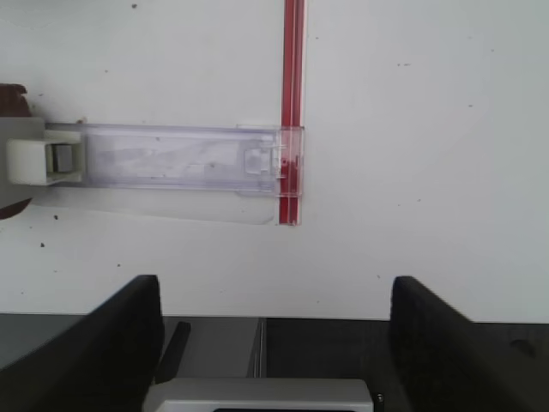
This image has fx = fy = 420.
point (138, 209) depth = 23.4 cm.
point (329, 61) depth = 22.3 cm.
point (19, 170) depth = 18.4 cm.
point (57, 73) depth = 22.0 cm.
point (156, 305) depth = 11.4 cm.
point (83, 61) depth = 21.9 cm.
